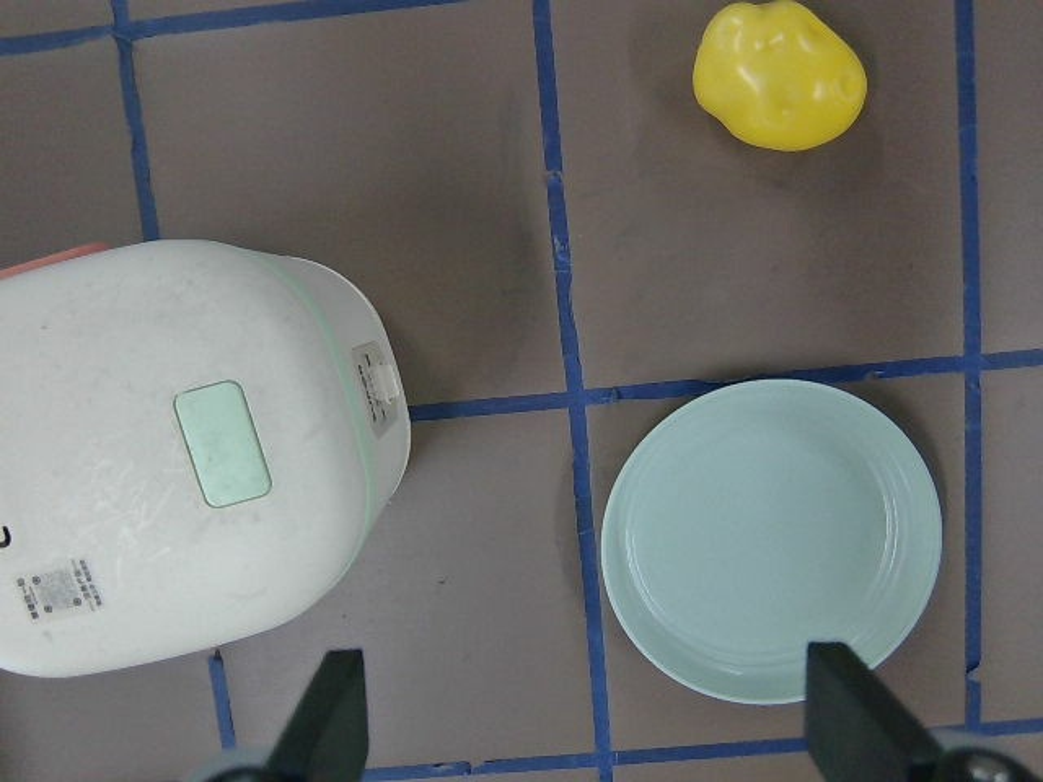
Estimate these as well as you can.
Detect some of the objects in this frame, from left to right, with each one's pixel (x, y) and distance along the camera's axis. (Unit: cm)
white plastic appliance: [199, 440], 27.9 cm
light green plate: [758, 522], 46.2 cm

